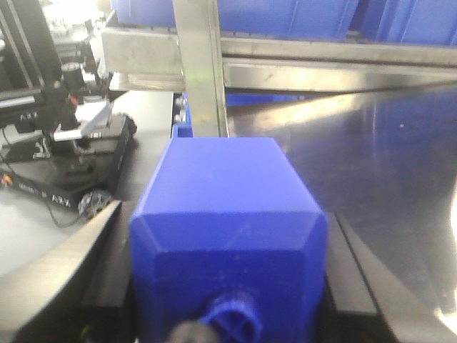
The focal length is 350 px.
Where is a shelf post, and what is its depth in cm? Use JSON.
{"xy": [199, 71], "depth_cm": 55.8}
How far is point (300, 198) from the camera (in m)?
0.082
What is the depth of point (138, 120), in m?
2.119
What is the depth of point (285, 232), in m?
0.072
